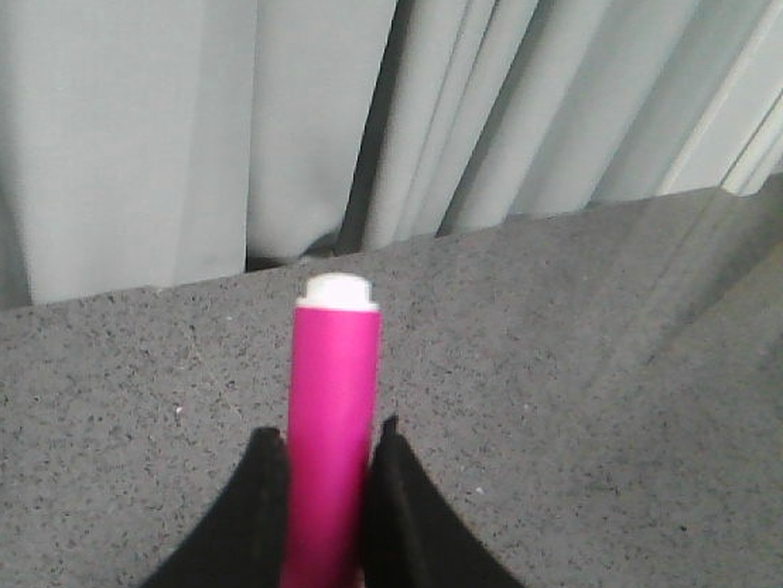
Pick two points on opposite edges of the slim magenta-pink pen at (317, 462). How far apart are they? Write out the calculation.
True size: about 1.1 cm
Edge pixels: (290, 461), (365, 466)
Size in the image = sqrt((365 - 290)^2 + (466 - 461)^2) = 75 px
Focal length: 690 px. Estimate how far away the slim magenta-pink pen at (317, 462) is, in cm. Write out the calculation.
Depth = focal length * true size / size in the image = 690 * 1.1 / 75 = 10.1 cm
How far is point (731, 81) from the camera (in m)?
0.632
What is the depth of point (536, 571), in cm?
31.3
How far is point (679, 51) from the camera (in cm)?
56.7
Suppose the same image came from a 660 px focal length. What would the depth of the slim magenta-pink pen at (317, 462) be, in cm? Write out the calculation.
Depth = focal length * true size / size in the image = 660 * 1.1 / 75 = 9.7 cm
